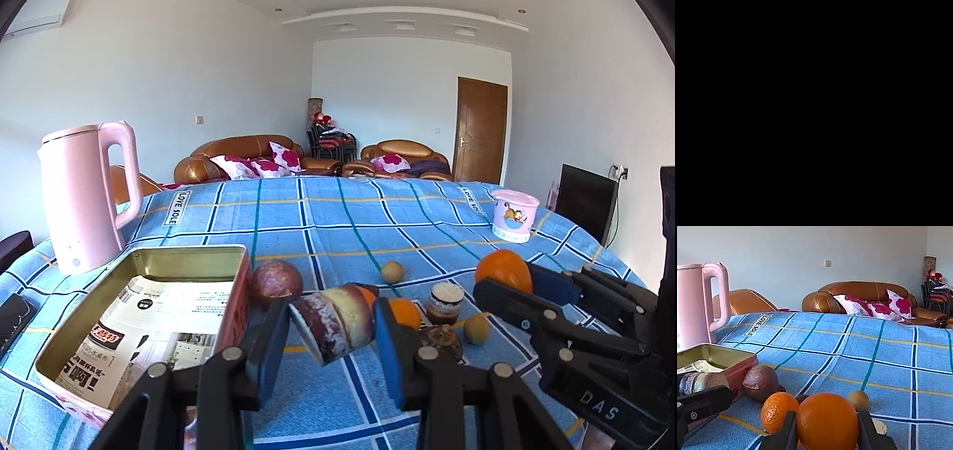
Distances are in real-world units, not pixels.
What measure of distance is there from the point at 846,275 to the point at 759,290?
51.06 inches

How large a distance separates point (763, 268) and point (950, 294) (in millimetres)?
3079

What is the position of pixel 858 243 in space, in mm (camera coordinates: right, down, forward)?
(643, -1457, 3086)

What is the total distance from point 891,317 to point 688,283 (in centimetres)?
248.3

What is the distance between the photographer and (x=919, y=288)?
4017mm

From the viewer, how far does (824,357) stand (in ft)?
1.368

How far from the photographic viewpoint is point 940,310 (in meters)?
3.419

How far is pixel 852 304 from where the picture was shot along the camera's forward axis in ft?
8.047

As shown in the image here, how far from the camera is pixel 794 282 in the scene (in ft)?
8.912

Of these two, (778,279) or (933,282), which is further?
(933,282)

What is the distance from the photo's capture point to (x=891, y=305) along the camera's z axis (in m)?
2.957

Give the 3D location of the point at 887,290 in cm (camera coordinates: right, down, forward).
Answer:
(109.5, -75.2, 319.3)

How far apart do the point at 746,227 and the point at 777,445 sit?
2635 mm

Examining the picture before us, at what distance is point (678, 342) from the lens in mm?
468

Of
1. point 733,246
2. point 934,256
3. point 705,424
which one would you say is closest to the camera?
point 705,424

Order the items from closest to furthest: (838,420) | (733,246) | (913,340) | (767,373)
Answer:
(838,420) → (767,373) → (913,340) → (733,246)

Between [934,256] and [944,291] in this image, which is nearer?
[944,291]

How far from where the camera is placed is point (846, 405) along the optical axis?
0.107 meters

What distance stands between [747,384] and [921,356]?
0.323 m

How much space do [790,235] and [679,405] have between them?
276.9 centimetres

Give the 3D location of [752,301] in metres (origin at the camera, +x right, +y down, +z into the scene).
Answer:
(-0.402, -0.237, 1.365)

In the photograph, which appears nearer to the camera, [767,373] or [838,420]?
[838,420]

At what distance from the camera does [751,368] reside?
285 mm
